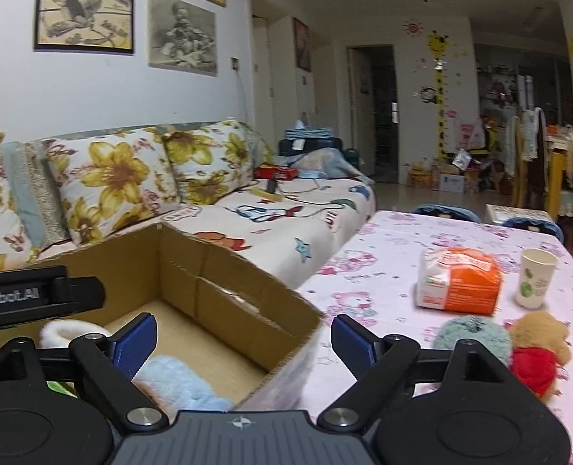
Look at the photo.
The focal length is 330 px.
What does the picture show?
A black gripper with blue-tipped fingers is in front of a table with a floral cloth, an open cardboard box and several small items, in a room with a cushioned sofa.

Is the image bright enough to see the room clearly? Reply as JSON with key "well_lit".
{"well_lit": true}

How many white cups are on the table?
Just one

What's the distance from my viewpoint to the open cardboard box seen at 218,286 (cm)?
32.0 cm

